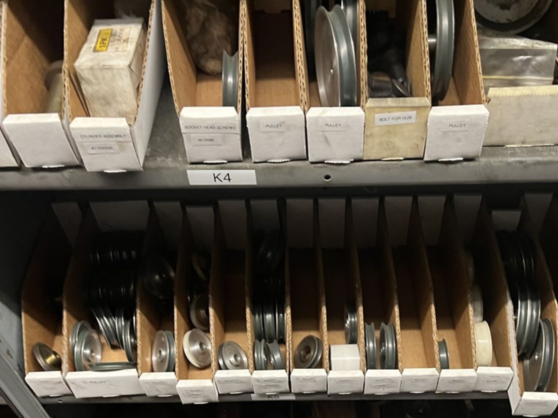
Is the breadth of the white cardboard box at (455,131) smaller than 10 centimetres? Reply YES or NO. -> YES
Say which is more distant from the camera: the cardboard bin compartment at (340,294) or the plastic bag of parts at (515,60). -> The cardboard bin compartment
How far should the jaws open to grab the cardboard bin compartment at (340,294)? Roughly is fine. -> 6 centimetres
